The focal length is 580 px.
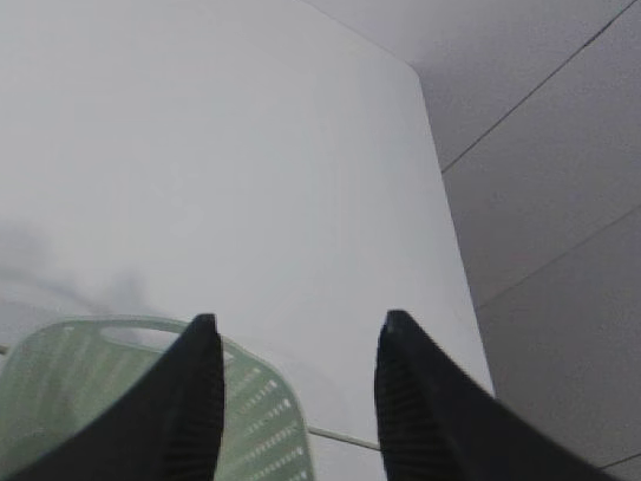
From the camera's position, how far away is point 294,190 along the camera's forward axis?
0.541 meters

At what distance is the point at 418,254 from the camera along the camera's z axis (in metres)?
0.590

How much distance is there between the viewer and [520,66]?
0.784 metres

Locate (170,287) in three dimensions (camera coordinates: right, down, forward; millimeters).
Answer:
(-106, 33, 410)

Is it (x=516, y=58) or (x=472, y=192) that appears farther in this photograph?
(x=472, y=192)

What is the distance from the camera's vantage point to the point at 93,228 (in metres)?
0.402

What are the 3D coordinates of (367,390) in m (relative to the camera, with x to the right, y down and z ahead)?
(0.036, 0.115, 0.455)

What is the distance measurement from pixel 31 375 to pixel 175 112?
0.301 m

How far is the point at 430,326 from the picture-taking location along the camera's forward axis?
53.7 cm

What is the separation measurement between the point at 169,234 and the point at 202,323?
33.6 centimetres

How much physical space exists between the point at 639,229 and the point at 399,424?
3.008ft

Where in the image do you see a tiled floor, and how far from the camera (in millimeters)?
(561, 123), 830 millimeters

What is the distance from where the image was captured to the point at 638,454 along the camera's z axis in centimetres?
80.6

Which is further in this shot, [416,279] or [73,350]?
[416,279]

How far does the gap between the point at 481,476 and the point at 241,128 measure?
0.510 metres

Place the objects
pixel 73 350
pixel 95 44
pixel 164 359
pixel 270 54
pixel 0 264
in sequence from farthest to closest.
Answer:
pixel 270 54 > pixel 95 44 > pixel 0 264 > pixel 73 350 > pixel 164 359

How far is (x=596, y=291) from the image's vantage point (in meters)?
0.923

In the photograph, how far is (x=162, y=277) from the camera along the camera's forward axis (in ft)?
1.348
